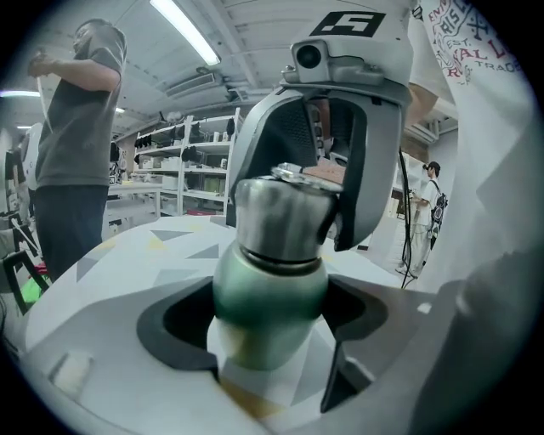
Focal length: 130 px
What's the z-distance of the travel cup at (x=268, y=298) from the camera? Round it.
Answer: approx. 7 centimetres
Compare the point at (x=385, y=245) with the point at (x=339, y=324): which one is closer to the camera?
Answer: the point at (x=339, y=324)
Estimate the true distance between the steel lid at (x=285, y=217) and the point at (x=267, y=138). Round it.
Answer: approx. 6 centimetres
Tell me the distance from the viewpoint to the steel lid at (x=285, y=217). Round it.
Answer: approx. 7 centimetres
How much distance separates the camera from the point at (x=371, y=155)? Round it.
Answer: approx. 5 centimetres
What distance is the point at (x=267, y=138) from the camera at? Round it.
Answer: approx. 9 centimetres
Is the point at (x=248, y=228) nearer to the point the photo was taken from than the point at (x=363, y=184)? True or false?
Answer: false
